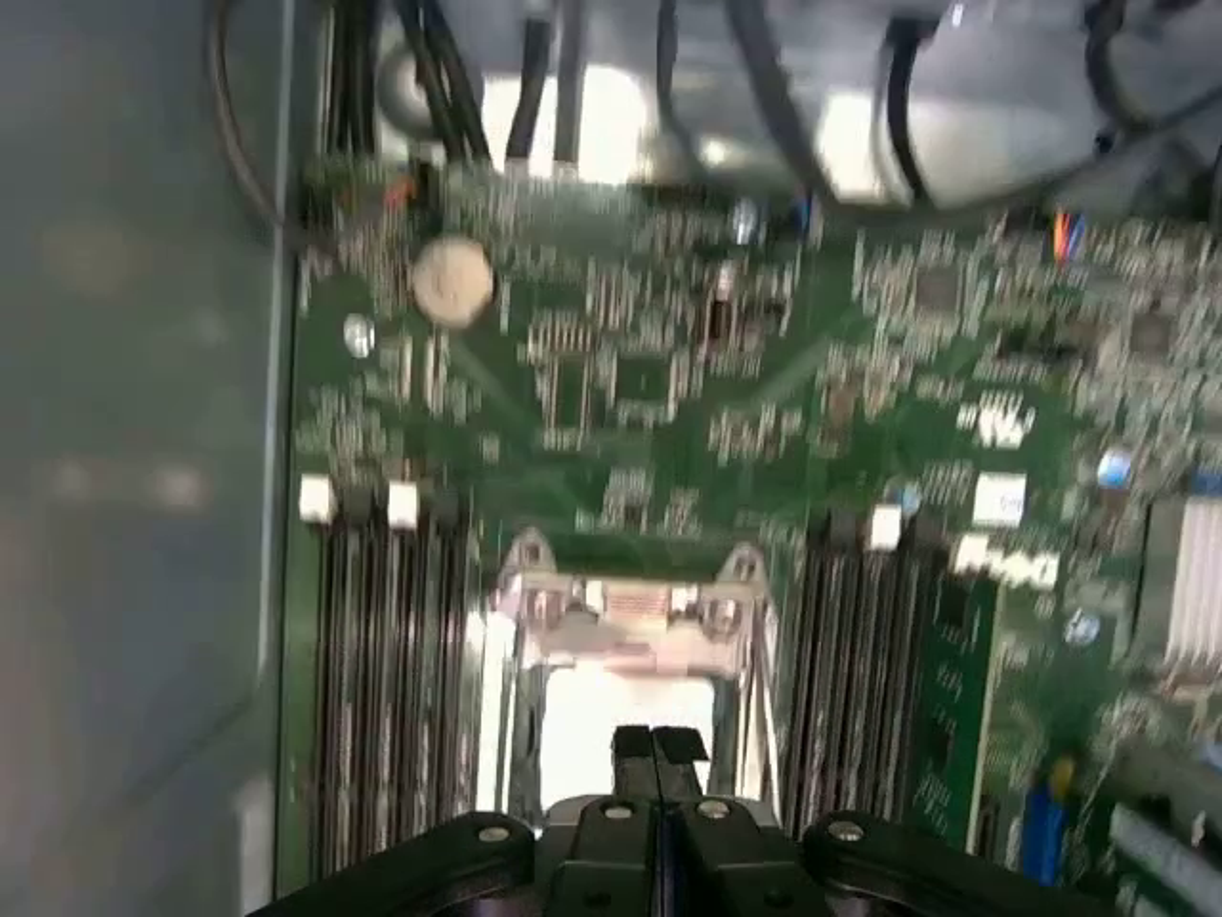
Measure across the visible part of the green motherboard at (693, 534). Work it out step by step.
Real span ≈ 22.7 cm
Edges: (288, 526), (1143, 544)
Apparent span = √((1143 - 288)² + (544 - 526)²) = 855 px
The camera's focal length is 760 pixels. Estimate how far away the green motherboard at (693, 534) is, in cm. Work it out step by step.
Distance = focal length × real span / apparent span = 760 × 22.7 / 855 = 20.2 cm
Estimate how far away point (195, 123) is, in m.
0.142
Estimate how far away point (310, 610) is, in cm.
19.6
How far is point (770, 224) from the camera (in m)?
0.193
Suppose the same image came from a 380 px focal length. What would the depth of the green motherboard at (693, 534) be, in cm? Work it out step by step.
Distance = focal length × real span / apparent span = 380 × 22.7 / 855 = 10.1 cm
